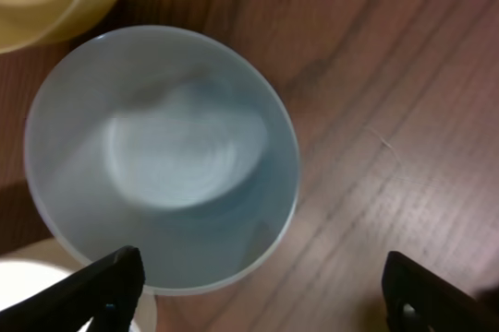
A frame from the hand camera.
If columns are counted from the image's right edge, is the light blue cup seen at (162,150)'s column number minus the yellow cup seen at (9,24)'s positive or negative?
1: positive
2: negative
2: negative
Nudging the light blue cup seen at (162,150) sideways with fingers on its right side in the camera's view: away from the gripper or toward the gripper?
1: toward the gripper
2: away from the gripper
2: away from the gripper
